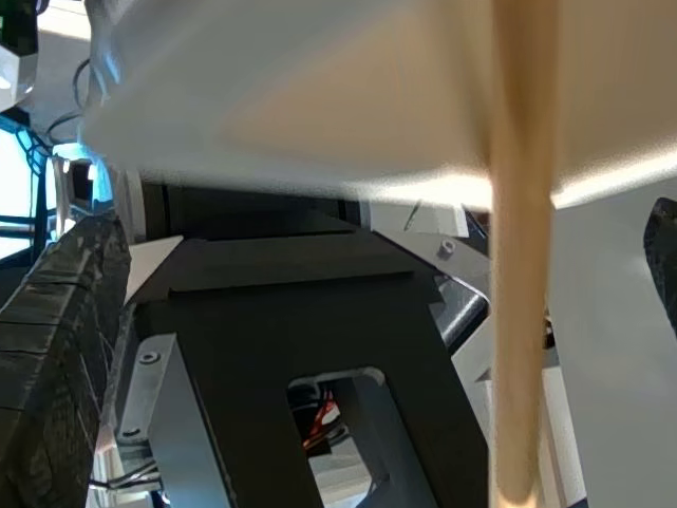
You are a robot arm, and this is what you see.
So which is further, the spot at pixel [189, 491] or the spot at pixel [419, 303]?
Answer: spot at pixel [419, 303]
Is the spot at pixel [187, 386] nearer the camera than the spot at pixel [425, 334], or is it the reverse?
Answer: spot at pixel [187, 386]
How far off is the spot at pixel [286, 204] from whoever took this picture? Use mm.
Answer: 429
